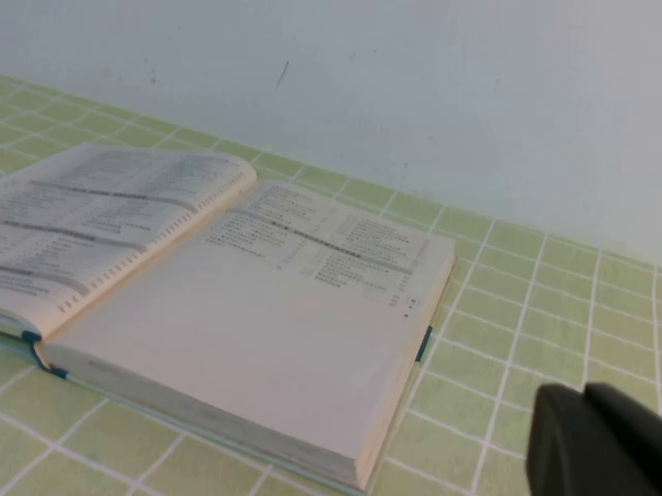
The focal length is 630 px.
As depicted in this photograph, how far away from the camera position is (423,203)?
598 mm

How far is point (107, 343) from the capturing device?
0.351 metres

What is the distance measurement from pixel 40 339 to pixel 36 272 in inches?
2.41

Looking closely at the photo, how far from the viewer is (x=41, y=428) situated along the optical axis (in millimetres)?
319

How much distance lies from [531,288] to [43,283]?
352 millimetres

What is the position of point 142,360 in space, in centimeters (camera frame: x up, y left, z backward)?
(-5.4, 10.2, -34.5)

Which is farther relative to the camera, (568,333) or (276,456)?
(568,333)

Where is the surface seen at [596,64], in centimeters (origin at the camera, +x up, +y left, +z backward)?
(15.7, -21.2, -50.2)

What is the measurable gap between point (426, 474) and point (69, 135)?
45.5 centimetres

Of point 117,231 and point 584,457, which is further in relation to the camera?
point 117,231

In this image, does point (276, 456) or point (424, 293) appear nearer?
point (276, 456)

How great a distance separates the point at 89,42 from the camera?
0.644m

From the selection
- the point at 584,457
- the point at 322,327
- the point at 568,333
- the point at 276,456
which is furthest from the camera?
the point at 568,333

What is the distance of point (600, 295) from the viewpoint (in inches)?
19.95

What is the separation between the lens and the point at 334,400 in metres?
0.343

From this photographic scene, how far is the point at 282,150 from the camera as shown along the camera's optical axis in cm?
62.9

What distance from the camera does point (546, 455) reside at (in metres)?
0.107

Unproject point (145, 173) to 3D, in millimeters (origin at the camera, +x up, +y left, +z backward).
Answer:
(74, 152, -524)

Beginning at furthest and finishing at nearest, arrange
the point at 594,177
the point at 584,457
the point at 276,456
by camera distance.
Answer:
the point at 594,177 > the point at 276,456 > the point at 584,457

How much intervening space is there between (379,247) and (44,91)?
16.75 inches

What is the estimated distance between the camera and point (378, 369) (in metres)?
0.369

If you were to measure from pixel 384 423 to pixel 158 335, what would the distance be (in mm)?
137

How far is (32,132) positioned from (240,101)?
0.194 meters
